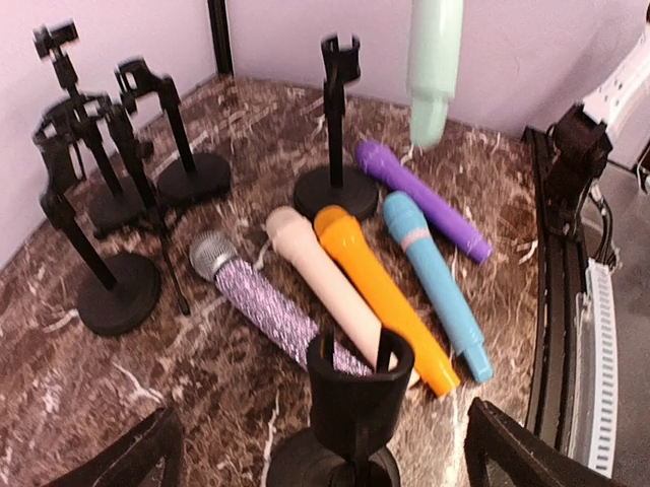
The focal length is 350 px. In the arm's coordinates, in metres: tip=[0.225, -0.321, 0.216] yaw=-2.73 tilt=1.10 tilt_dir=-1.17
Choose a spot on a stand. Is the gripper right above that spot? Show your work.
Stand: at (350, 190)
Spot straight below the gripper: (322, 444)
Error right in the picture ≈ 0.045 m
Error up in the picture ≈ 0.318 m
Picture right, in the arm's axes = (cos(yaw), sin(yaw)) = (cos(-2.73), sin(-2.73)) = (-0.916, -0.400)
Picture up, in the arm's axes = (-sin(yaw), cos(yaw)) = (0.400, -0.916)
Move = error right × picture right + error up × picture up = 0.045 × (-0.916, -0.400) + 0.318 × (0.400, -0.916) = (0.086, -0.309) m
New position = tip + move = (0.225, -0.321) + (0.086, -0.309) = (0.311, -0.630) m
Length of the move = √(0.086² + (-0.309)²) = 0.321 m
Lined up (within 0.02 m)? 0.321 ≥ 0.02, so no
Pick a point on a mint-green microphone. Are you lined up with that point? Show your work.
Mint-green microphone: at (437, 19)
Spot straight below the gripper: (322, 444)
Error right in the picture ≈ 0.067 m
Error up in the picture ≈ 0.184 m
Picture right, in the arm's axes = (cos(yaw), sin(yaw)) = (cos(-2.73), sin(-2.73)) = (-0.916, -0.400)
Picture up, in the arm's axes = (-sin(yaw), cos(yaw)) = (0.400, -0.916)
Move = error right × picture right + error up × picture up = 0.067 × (-0.916, -0.400) + 0.184 × (0.400, -0.916) = (0.012, -0.195) m
New position = tip + move = (0.225, -0.321) + (0.012, -0.195) = (0.237, -0.516) m
Length of the move = √(0.012² + (-0.195)²) = 0.195 m
Lined up (within 0.02 m)? 0.195 ≥ 0.02, so no
